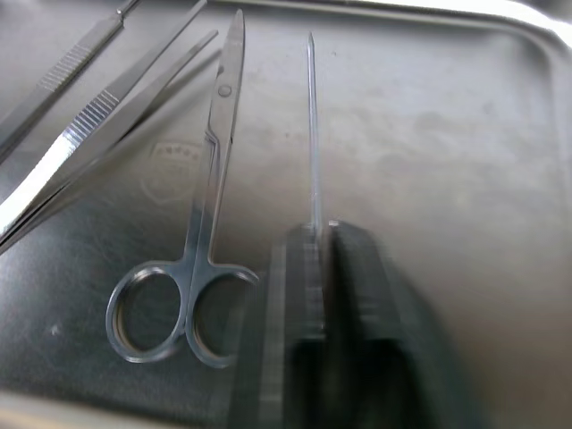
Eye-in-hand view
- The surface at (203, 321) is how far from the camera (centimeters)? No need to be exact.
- about 9 centimeters
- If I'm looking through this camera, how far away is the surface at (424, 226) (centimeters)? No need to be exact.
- about 11 centimeters
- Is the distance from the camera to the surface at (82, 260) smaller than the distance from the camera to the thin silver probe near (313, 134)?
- yep
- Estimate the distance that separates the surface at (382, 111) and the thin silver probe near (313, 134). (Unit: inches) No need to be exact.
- about 1 inch
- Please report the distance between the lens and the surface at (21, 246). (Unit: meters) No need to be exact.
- about 0.11 meters
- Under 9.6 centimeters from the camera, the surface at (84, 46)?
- nope
